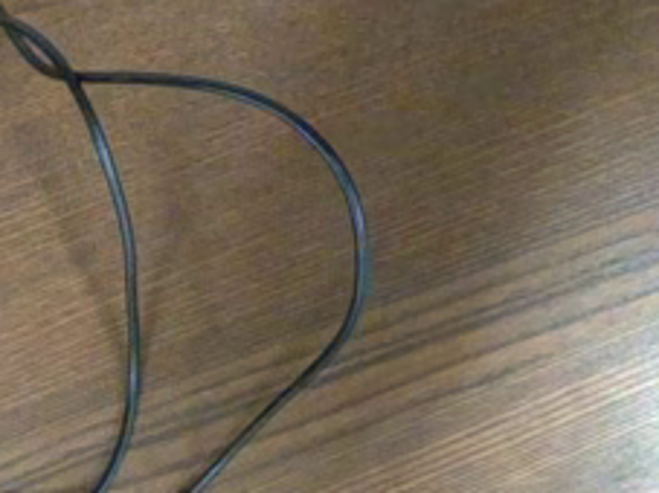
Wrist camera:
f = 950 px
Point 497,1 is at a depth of 13 inches.
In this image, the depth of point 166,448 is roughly 13 inches.
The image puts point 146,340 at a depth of 13 inches.
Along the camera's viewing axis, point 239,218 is 13 inches out.
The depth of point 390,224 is 13 inches.
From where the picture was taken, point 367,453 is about 13 inches away.
